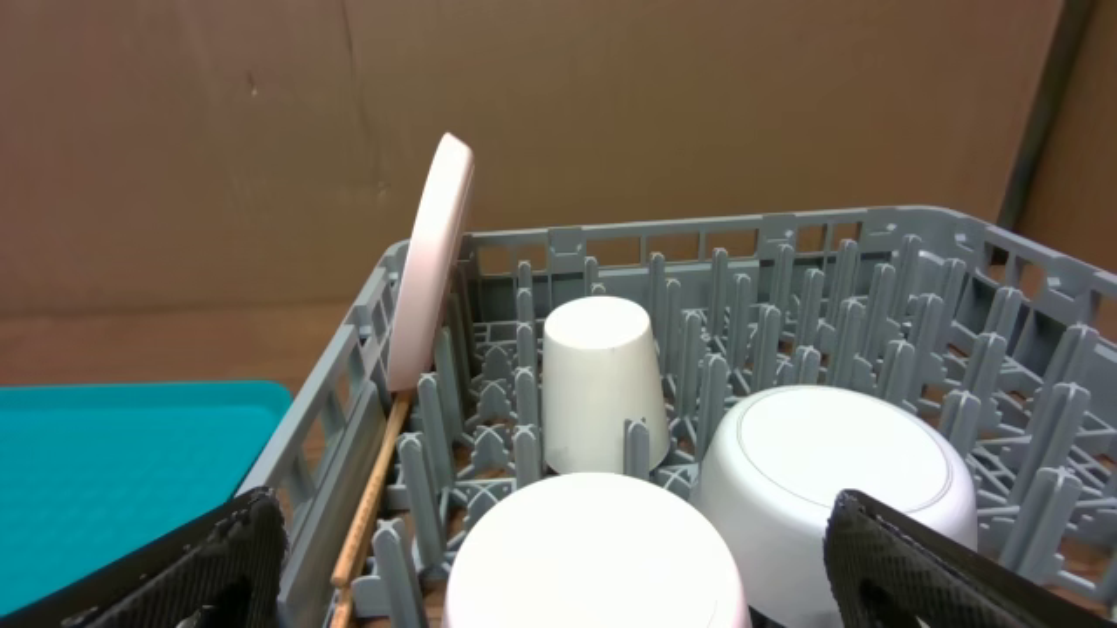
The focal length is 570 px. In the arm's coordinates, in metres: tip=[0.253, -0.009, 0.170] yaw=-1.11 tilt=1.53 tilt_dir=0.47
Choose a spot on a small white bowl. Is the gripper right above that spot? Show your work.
Small white bowl: at (590, 552)
Going straight down, the gripper lands: below the picture
Offset right in the picture ≈ 0.008 m
Offset up in the picture ≈ 0.065 m
Picture right, in the arm's axes = (cos(yaw), sin(yaw)) = (cos(-1.11), sin(-1.11)) = (0.445, -0.896)
Picture up, in the arm's axes = (-sin(yaw), cos(yaw)) = (0.896, 0.445)
Move = offset right × picture right + offset up × picture up = 0.008 × (0.445, -0.896) + 0.065 × (0.896, 0.445) = (0.062, 0.022) m
Goal = tip + move = (0.253, -0.009) + (0.062, 0.022) = (0.315, 0.013) m
Length of the move = √(0.062² + 0.022²) = 0.066 m
Lined up (within 0.02 m)? 0.066 ≥ 0.02, so no
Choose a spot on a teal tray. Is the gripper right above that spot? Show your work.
Teal tray: at (126, 456)
Going straight down, the gripper lands: below the picture
Offset right in the picture ≈ -0.318 m
Offset up in the picture ≈ 0.241 m
Picture right, in the arm's axes = (cos(yaw), sin(yaw)) = (cos(-1.11), sin(-1.11)) = (0.445, -0.896)
Picture up, in the arm's axes = (-sin(yaw), cos(yaw)) = (0.896, 0.445)
Move = offset right × picture right + offset up × picture up = -0.318 × (0.445, -0.896) + 0.241 × (0.896, 0.445) = (0.074, 0.392) m
Goal = tip + move = (0.253, -0.009) + (0.074, 0.392) = (0.327, 0.383) m
Length of the move = √(0.074² + 0.392²) = 0.399 m
Lined up (within 0.02 m)? 0.399 ≥ 0.02, so no
